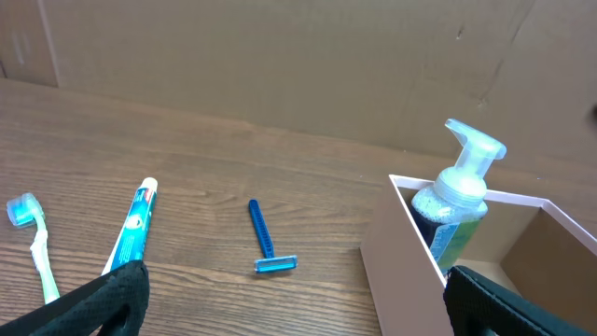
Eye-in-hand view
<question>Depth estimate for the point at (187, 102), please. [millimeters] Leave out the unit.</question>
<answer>592</answer>
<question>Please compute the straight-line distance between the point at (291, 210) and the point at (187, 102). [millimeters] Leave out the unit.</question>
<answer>342</answer>
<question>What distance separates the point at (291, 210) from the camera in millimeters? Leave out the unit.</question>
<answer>396</answer>
